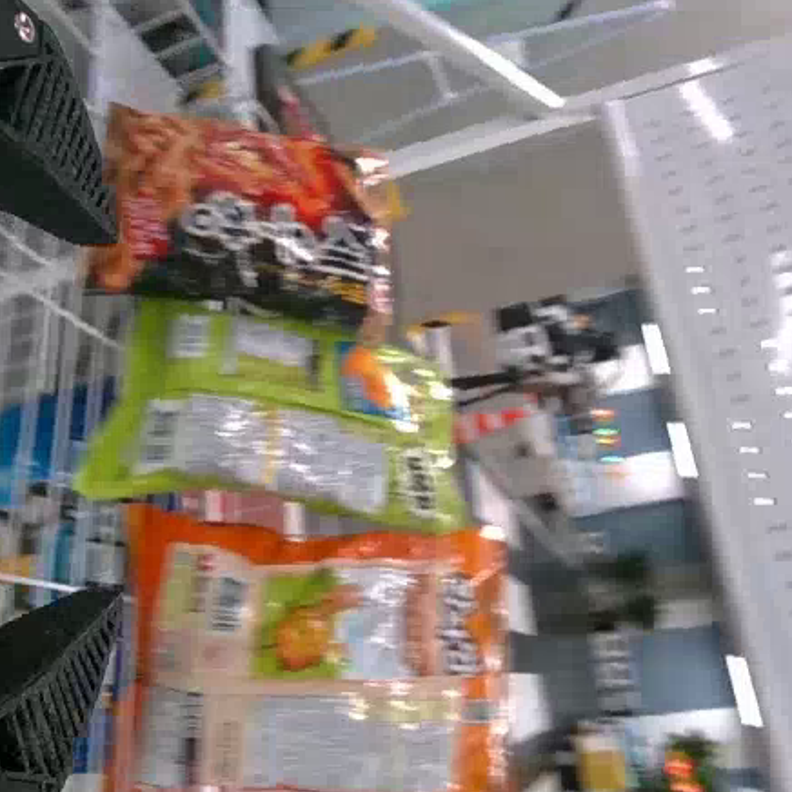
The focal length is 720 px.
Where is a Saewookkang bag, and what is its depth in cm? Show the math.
Pixel: (313, 663)
Opposite edges: (137, 650), (505, 678)
Size in the image = sqrt((505 - 137)^2 + (678 - 650)^2) = 369 px
Actual size: about 21.1 cm
Distance from the camera = focal length * actual size / size in the image = 720 * 21.1 / 369 = 41.2 cm
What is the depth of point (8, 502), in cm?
49.6
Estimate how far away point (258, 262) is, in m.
0.477
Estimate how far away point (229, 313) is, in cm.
48.7
